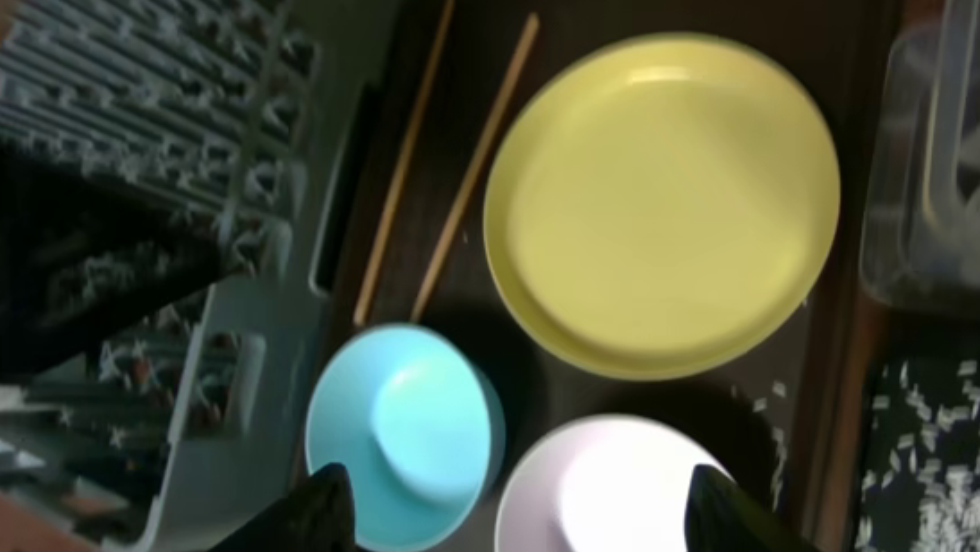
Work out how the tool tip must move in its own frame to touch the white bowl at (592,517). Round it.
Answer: Right 4 centimeters, then down 16 centimeters, then forward 16 centimeters
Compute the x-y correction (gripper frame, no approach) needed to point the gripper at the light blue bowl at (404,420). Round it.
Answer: Left 7 centimeters, then down 15 centimeters
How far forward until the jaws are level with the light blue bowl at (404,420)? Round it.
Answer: 23 centimeters
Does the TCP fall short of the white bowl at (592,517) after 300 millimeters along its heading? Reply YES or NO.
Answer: NO
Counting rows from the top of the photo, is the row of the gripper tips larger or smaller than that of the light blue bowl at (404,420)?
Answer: Larger
